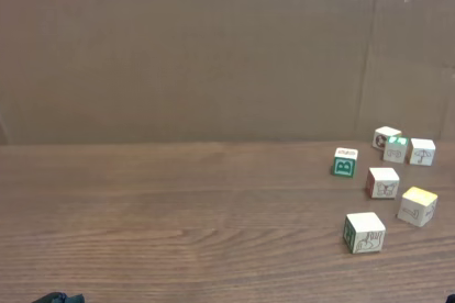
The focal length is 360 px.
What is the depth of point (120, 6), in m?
0.54
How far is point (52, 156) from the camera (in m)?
0.59
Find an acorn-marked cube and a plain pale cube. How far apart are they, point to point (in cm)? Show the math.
Acorn-marked cube: at (419, 200), depth ≈ 39.3 cm
Plain pale cube: at (365, 231), depth ≈ 34.9 cm
Difference across the image ≈ 8.0 cm
Depth difference = 39.3 - 34.9 = 4.4 cm
Total distance = √(difference across the image² + depth difference²) = √(8.0² + 4.4²) = 9.1 cm
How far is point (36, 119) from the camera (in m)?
0.66
